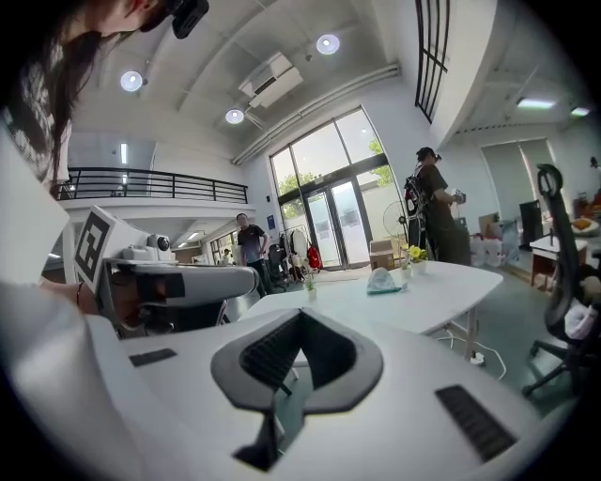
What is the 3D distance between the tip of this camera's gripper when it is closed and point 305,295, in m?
0.74

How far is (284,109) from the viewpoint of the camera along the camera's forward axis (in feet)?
11.76

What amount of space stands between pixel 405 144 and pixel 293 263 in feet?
13.32

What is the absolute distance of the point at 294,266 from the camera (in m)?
3.85

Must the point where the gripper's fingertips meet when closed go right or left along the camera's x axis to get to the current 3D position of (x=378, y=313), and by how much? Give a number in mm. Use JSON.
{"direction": "right", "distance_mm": 293}

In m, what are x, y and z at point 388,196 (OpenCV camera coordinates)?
(2.157, -1.018, 3.058)

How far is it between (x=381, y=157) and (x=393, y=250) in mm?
2302

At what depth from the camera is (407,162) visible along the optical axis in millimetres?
2449

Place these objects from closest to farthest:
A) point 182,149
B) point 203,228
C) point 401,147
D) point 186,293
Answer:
point 186,293 → point 401,147 → point 182,149 → point 203,228

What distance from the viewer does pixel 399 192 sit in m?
2.71

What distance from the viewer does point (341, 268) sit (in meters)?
3.81

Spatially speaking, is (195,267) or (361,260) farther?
(361,260)

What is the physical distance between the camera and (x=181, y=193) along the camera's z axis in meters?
3.19

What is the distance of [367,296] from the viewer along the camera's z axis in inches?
23.36

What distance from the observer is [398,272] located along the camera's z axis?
73.8 centimetres

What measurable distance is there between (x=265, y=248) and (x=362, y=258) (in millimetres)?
2476

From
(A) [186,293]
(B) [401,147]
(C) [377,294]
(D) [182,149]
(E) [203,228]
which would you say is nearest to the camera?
(A) [186,293]

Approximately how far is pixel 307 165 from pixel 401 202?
2859 mm

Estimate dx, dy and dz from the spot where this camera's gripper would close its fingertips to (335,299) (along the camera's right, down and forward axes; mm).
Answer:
(184, 250, 554)

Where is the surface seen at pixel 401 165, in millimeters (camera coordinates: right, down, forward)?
(2241, -1608, 2531)

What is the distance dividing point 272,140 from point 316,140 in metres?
1.51

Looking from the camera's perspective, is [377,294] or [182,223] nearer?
[377,294]

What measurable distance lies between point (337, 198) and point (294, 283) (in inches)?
102.19

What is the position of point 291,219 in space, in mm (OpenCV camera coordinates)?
(-279, -621, 4560)

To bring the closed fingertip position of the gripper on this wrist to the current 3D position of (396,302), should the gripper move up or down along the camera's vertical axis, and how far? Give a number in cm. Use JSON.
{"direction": "down", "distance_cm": 19.9}

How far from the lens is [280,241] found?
13.713 ft
